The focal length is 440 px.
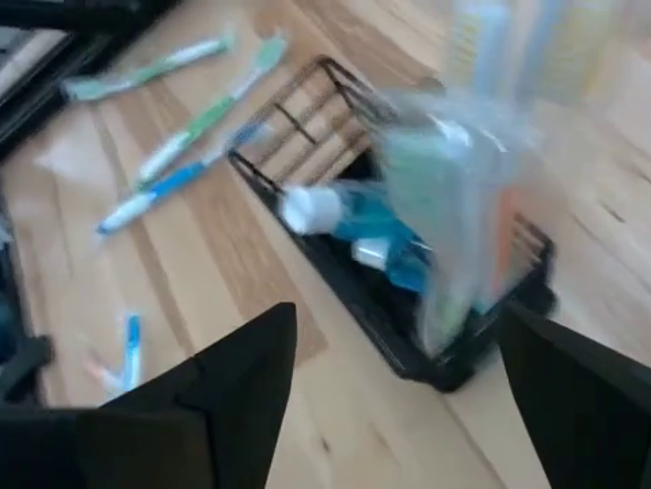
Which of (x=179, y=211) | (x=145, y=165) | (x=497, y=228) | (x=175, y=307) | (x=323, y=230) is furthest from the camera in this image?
(x=145, y=165)

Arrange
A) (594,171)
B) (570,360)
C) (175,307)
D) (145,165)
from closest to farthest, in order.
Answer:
(570,360) → (594,171) → (175,307) → (145,165)

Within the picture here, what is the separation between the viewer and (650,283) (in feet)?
0.71

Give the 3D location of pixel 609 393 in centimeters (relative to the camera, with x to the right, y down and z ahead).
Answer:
(4.3, 2.3, 6.3)

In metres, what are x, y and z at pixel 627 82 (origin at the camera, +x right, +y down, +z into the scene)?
(0.184, -0.099, 0.255)

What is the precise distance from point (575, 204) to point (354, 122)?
166mm

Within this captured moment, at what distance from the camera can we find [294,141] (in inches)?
13.78

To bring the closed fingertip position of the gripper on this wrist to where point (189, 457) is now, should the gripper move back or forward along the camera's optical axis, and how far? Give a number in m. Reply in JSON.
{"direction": "back", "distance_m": 0.053}

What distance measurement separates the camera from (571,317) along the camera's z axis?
0.751 feet

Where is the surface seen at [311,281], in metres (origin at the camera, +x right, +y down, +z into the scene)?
(-0.009, 0.026, 0.304)

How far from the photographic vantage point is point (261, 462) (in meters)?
0.08

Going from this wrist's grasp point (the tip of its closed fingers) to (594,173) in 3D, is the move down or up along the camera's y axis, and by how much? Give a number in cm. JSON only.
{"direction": "up", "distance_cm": 6.1}

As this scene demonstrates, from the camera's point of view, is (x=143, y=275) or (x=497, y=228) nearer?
(x=497, y=228)

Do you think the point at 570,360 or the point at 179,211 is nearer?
the point at 570,360

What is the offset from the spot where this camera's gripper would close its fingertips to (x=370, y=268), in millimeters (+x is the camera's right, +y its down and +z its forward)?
(9, -5, 152)

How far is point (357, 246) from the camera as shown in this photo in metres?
0.25

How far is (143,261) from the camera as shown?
377mm

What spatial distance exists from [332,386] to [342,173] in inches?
5.50

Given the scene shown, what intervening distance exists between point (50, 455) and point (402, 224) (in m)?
0.23

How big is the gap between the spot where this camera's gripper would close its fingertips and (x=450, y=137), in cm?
6.4

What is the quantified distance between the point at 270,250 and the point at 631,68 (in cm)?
26.3

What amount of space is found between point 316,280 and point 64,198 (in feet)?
0.98

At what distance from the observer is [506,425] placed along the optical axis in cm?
22.7

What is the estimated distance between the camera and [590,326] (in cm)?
22.4

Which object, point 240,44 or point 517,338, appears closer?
point 517,338

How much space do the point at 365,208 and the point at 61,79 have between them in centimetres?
43.0

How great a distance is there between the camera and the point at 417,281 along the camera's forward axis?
0.24 m
